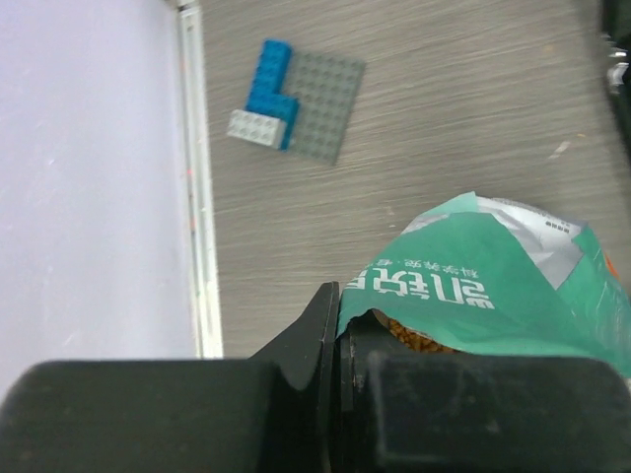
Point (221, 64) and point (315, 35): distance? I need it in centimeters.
14.2 cm

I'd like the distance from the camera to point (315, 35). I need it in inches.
21.0 in

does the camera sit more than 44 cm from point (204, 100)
yes

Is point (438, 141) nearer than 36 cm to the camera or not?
no

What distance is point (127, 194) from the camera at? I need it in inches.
22.5 in

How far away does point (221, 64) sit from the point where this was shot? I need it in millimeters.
591 mm

